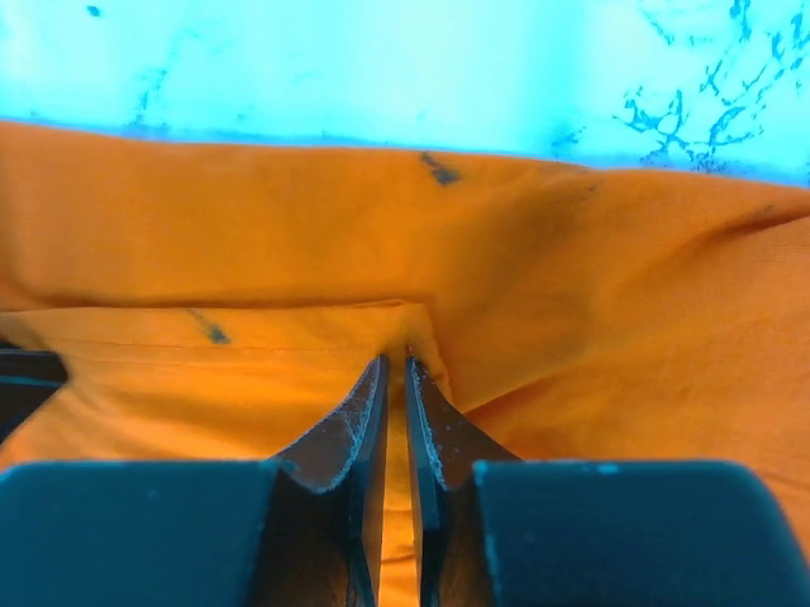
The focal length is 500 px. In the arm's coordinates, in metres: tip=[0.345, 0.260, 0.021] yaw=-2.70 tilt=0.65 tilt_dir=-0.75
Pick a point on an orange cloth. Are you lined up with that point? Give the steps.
Orange cloth: pixel (609, 315)
Going straight down, the gripper lands at: (396, 373)
Gap right in the image ≈ 0.058 m
Gap up in the image ≈ 0.022 m
Image right, in the arm's axes = (cos(yaw), sin(yaw)) = (cos(-2.70), sin(-2.70)) = (-0.904, -0.427)
Image up, in the arm's axes = (-sin(yaw), cos(yaw)) = (0.427, -0.904)
Move = gap right × image right + gap up × image up = 0.058 × (-0.904, -0.427) + 0.022 × (0.427, -0.904) = (-0.043, -0.045) m
Goal = tip + move = (0.345, 0.260) + (-0.043, -0.045) = (0.302, 0.215) m
Distance to move = √((-0.043)² + (-0.045)²) = 0.062 m
Lined up (within 0.02 m)? 0.062 ≥ 0.02, so no
